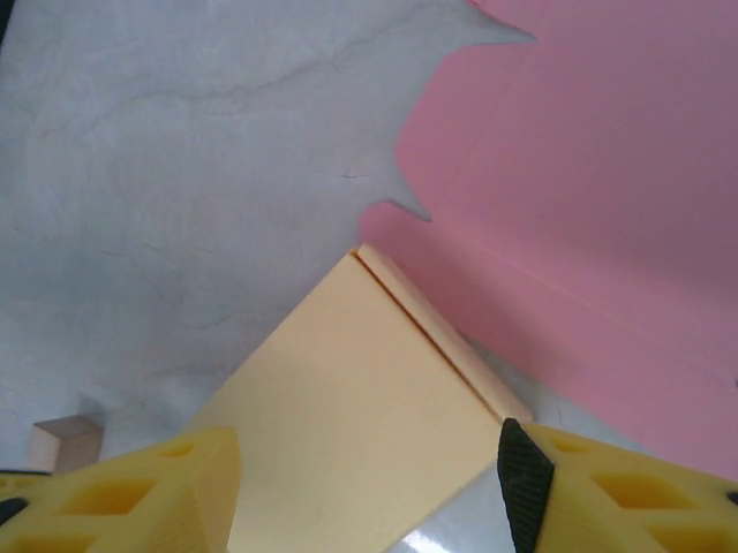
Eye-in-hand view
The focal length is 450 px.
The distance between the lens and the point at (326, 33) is 27.0 cm.
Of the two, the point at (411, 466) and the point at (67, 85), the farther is the point at (67, 85).
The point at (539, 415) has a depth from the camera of 20.2 cm.
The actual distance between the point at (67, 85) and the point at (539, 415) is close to 41.9 cm.
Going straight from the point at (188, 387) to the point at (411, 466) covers 16.4 cm.
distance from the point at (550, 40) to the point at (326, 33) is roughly 12.8 cm
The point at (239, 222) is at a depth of 28.0 cm.
